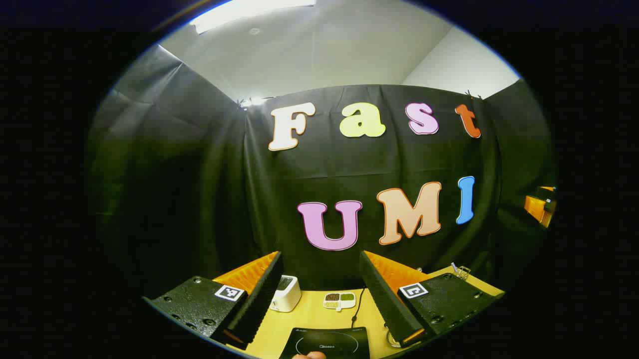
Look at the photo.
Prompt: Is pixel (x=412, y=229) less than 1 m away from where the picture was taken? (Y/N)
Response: Y

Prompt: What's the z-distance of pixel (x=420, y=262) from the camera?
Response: Depth: 64.1 cm.

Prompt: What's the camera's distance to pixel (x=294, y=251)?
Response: Somewhere near 75.5 cm.

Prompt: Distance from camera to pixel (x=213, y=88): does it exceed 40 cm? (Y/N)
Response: Y

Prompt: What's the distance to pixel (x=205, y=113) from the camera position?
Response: 50.9 cm or so.

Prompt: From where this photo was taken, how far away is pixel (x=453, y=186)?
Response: 62.8 cm from the camera.

